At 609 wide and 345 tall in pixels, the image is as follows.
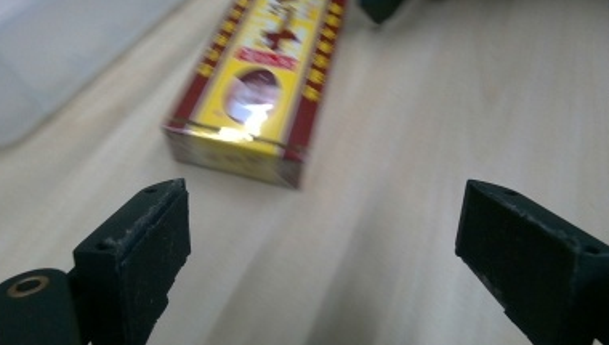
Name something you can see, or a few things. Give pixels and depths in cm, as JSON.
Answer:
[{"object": "box", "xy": [263, 81], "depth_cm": 15.2}]

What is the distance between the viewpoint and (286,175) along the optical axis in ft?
0.476

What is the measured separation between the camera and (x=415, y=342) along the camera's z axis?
12.5cm

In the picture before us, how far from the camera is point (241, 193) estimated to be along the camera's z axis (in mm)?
150

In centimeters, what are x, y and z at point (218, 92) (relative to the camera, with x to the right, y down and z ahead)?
(-3.6, -3.4, 14.6)

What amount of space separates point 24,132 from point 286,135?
0.387 ft

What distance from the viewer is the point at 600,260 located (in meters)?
0.063

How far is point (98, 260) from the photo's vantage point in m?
0.060

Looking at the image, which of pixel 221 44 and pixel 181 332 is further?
pixel 221 44

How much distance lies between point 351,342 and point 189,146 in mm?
97

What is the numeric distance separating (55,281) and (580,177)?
0.687 ft

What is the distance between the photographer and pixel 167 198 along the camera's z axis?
82 mm

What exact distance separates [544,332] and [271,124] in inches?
4.20

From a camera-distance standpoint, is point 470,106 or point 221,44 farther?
point 470,106

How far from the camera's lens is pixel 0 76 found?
12.7 cm

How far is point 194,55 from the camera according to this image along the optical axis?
192 mm

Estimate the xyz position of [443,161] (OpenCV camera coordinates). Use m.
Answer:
(0.066, -0.005, 0.168)

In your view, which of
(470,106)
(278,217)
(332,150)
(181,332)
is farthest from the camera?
(470,106)
